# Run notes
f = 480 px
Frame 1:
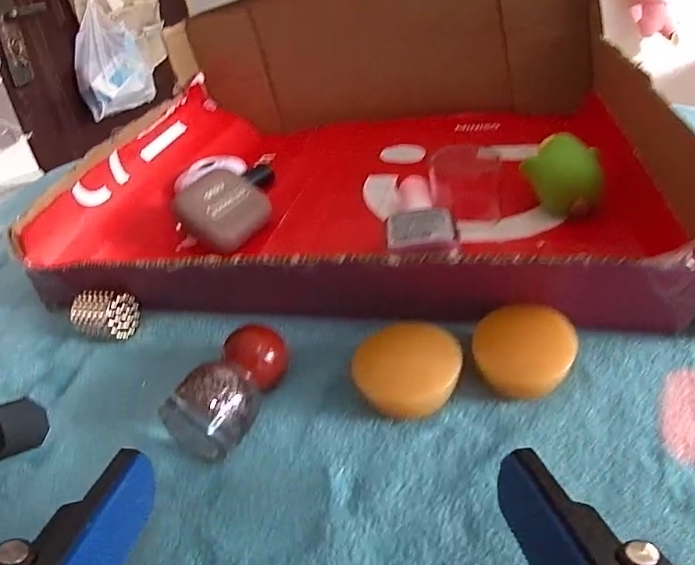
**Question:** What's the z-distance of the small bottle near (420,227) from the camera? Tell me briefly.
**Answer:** I'd say 21.6 cm.

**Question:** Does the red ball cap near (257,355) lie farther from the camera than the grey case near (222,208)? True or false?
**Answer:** False.

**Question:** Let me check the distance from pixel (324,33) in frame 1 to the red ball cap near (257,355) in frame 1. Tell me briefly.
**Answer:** Approximately 31.3 cm.

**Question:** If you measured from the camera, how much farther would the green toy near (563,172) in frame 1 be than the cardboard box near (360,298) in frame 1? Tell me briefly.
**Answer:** by 3.6 cm

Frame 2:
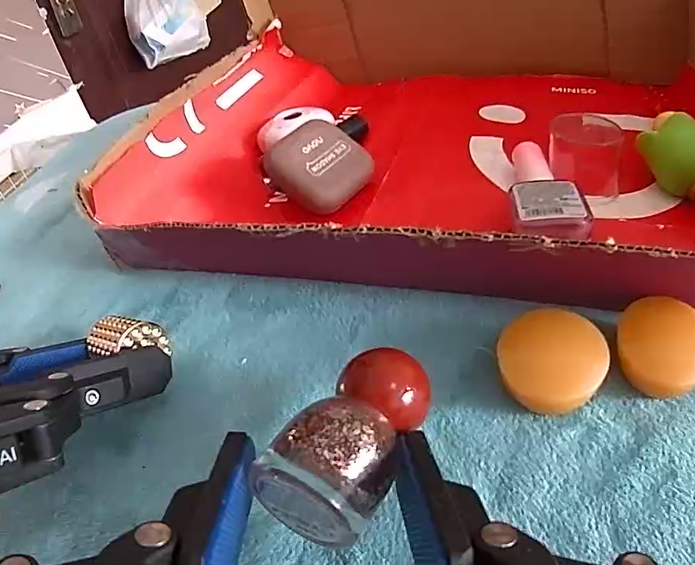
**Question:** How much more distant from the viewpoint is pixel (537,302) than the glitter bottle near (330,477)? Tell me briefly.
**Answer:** Pixel (537,302) is farther by 8.4 cm.

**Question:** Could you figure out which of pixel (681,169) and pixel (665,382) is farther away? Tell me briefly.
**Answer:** Pixel (681,169).

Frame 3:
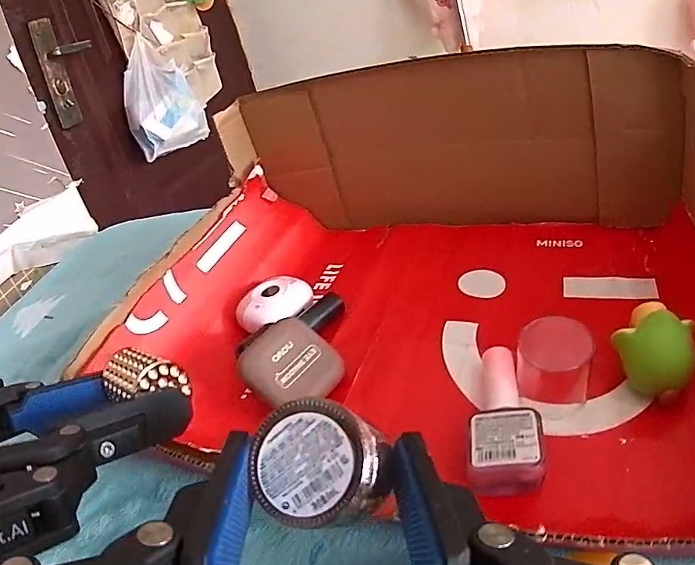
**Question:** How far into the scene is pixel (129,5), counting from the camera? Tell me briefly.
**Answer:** That's 93.3 cm.

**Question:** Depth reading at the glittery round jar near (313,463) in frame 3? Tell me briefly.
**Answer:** I'd say 9.8 cm.

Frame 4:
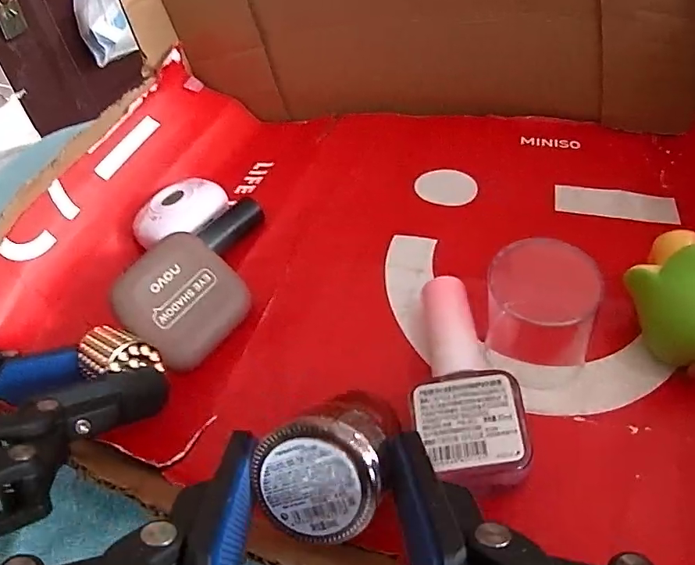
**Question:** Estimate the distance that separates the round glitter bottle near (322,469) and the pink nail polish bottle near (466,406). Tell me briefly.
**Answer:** I get 5.3 cm.

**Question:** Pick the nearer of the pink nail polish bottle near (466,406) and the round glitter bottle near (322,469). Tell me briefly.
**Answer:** The round glitter bottle is closest.

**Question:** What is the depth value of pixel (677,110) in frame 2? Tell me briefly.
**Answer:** It's about 26.8 cm away.

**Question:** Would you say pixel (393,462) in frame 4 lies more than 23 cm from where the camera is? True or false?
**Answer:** False.

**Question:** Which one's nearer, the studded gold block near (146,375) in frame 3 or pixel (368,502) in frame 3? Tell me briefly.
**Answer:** Pixel (368,502) in frame 3 sits closer.

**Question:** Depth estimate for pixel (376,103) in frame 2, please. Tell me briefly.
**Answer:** About 36.3 cm from the camera.

